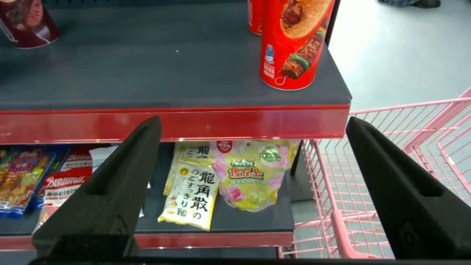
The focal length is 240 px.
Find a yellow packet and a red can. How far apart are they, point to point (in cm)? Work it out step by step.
Yellow packet: at (188, 208), depth ≈ 59.6 cm
Red can: at (295, 18), depth ≈ 22.1 cm
Offset across the image ≈ 34.2 cm
Depth offset = 59.6 - 22.1 = 37.5 cm
Distance = √(offset across the image² + depth offset²) = √(34.2² + 37.5²) = 50.8 cm
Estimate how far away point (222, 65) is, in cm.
31.8
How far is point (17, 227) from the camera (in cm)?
59.5
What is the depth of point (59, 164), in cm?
68.0
